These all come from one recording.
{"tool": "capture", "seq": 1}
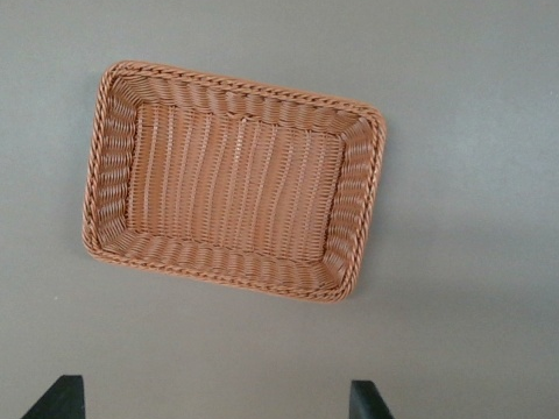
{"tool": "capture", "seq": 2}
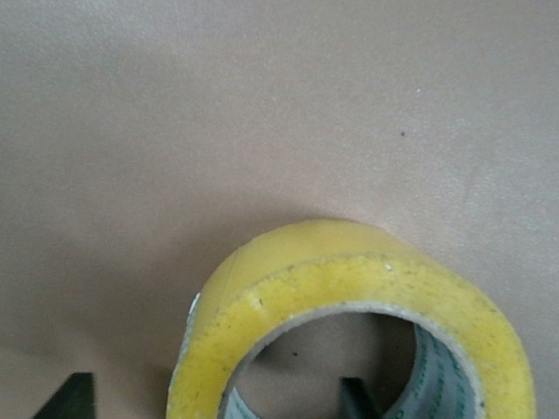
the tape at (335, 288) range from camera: 0.115 m
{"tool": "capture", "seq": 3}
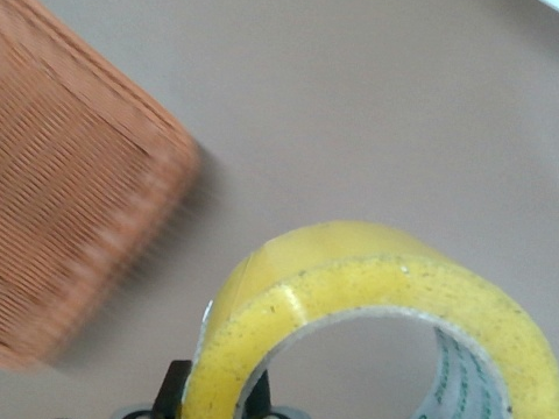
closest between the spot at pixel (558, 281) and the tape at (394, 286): The tape at (394, 286)
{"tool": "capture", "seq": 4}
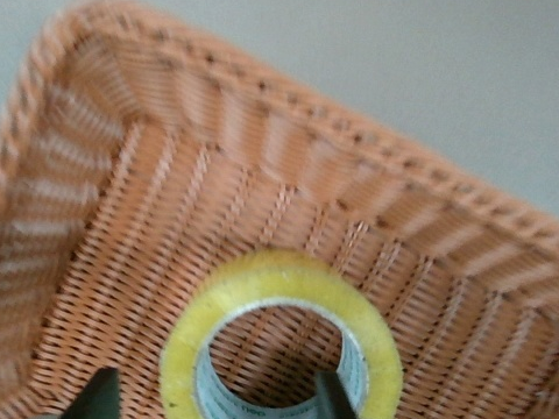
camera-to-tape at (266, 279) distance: 0.205 m
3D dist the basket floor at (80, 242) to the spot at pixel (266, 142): 0.120 m
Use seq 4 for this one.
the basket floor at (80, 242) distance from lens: 0.249 m
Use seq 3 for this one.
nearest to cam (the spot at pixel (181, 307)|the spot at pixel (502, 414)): The spot at pixel (502, 414)
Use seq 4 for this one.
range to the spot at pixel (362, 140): 0.203 m
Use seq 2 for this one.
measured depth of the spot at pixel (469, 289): 0.122 m
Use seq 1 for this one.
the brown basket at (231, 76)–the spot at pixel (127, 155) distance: 0.171 m
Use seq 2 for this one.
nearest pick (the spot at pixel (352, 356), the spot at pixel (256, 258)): The spot at pixel (256, 258)
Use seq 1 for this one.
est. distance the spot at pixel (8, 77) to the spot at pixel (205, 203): 0.310 m
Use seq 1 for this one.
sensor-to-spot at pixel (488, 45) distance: 0.607 m
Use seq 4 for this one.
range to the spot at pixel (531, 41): 0.263 m
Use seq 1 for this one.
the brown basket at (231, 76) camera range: 0.594 m
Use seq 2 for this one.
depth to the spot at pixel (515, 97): 0.166 m
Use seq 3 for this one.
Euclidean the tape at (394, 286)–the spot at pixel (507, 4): 0.424 m
